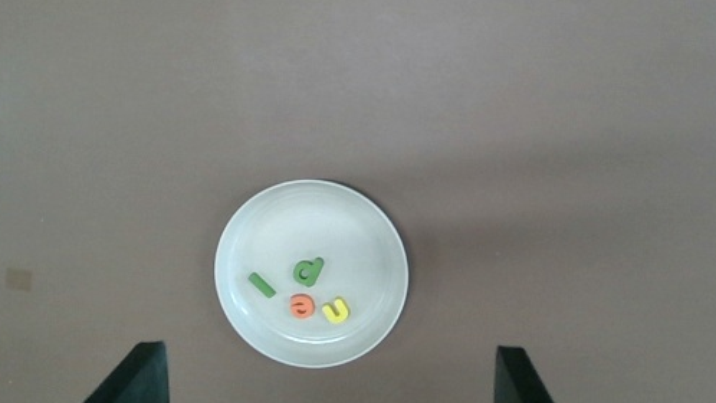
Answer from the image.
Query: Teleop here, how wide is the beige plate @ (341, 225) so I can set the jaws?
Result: 20 centimetres
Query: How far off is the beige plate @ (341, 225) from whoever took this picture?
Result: 58 centimetres
